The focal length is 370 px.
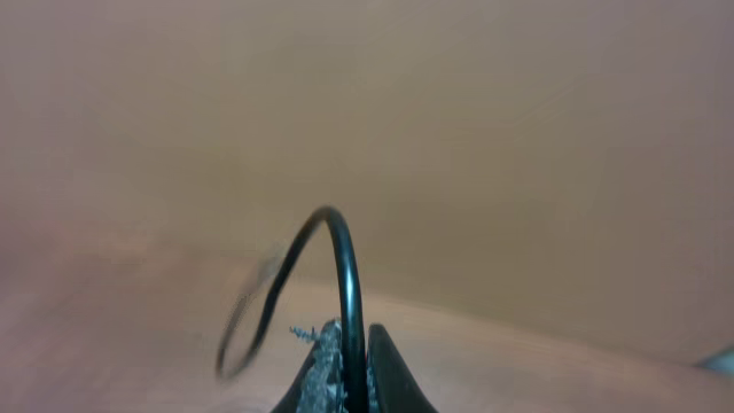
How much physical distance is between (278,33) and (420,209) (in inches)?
11.73

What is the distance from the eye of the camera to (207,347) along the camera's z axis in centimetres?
61.9

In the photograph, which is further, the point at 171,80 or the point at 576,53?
the point at 171,80

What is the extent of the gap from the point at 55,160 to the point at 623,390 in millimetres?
1033

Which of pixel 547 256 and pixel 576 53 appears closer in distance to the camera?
pixel 576 53

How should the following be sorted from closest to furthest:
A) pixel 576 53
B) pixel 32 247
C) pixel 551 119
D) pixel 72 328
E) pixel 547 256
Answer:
pixel 576 53 < pixel 551 119 < pixel 547 256 < pixel 72 328 < pixel 32 247

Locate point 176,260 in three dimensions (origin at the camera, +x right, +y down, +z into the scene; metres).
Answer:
(-0.376, 0.113, 0.740)

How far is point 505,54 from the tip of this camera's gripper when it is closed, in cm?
37.6

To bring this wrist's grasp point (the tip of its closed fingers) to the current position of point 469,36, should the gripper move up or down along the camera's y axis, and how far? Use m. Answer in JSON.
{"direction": "up", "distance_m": 0.207}

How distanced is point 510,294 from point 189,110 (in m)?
0.579

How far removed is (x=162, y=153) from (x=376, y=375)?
1.988 feet

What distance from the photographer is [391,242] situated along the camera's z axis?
605mm

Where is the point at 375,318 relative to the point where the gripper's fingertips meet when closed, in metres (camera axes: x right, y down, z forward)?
(0.021, 0.173, 0.584)

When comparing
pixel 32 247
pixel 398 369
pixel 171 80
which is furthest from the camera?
pixel 32 247

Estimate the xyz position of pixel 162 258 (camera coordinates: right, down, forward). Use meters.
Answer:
(-0.405, 0.109, 0.743)

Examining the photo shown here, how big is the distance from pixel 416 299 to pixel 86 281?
0.620 metres

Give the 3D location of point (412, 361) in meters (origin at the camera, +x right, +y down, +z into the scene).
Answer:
(0.081, 0.265, 0.625)

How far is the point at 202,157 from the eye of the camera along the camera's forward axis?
1.843 ft

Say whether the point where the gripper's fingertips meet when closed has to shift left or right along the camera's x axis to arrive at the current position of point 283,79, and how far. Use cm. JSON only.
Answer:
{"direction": "left", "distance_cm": 9.8}

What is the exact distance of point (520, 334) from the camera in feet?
2.212

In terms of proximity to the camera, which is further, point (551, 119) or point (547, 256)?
point (547, 256)

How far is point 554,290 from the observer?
1.992ft

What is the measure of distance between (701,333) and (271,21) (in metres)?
0.798

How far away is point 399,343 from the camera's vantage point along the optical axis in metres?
0.647

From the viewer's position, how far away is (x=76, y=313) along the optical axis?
2.115ft

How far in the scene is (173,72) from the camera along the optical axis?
475mm

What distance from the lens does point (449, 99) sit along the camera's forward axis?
0.428m
